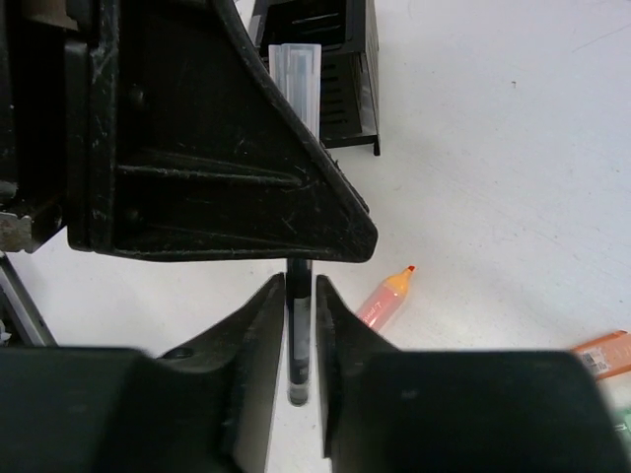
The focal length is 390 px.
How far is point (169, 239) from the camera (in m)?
0.107
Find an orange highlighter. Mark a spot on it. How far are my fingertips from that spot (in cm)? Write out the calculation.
Where the fingertips would meet: pixel (299, 285), depth ≈ 14.9 cm
Orange highlighter: pixel (386, 298), depth ≈ 32.7 cm
Forward = object depth - fingertip depth = 32.7 - 14.9 = 17.8 cm
Right of the fingertips ≈ 6.6 cm
Down from the fingertips ≈ 3.1 cm
Straight-line distance = sqrt(forward^2 + right^2 + down^2) = sqrt(17.8^2 + 6.6^2 + 3.1^2) = 19.2 cm
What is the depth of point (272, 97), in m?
0.099
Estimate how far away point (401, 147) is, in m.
0.411
